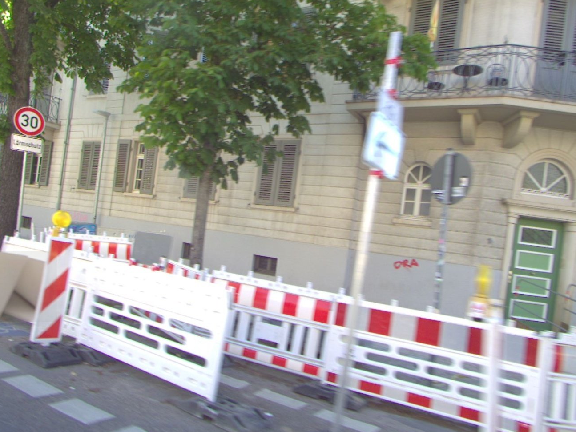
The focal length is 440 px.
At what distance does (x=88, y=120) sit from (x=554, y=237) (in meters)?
15.1

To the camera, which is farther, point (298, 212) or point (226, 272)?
point (226, 272)

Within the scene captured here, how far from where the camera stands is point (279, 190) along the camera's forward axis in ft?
37.5

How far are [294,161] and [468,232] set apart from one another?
4492 mm

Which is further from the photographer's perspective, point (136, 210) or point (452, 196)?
point (136, 210)

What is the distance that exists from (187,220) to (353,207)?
5.17 meters

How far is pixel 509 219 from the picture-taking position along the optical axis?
9.15 m

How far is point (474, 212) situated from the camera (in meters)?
9.25

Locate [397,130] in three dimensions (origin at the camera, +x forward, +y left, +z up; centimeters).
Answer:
(327, -80, 61)

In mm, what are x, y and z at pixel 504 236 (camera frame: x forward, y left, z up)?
(9185, -4505, -421)

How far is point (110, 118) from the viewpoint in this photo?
1505 cm

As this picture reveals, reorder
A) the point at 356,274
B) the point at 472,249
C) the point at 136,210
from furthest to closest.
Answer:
the point at 136,210 → the point at 356,274 → the point at 472,249

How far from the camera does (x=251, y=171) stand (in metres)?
11.9

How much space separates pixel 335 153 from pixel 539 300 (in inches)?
214

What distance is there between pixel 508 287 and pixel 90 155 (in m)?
14.0

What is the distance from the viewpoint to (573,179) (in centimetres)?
932

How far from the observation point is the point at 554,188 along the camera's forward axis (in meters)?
11.2

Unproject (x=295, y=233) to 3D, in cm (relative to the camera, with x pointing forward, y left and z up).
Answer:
(1107, -19, -44)

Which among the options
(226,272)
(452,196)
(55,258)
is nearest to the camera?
(55,258)

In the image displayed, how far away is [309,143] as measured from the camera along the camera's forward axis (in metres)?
11.1

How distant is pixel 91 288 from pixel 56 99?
49.3 ft

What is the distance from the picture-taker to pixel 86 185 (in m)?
15.8

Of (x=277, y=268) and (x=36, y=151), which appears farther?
(x=277, y=268)
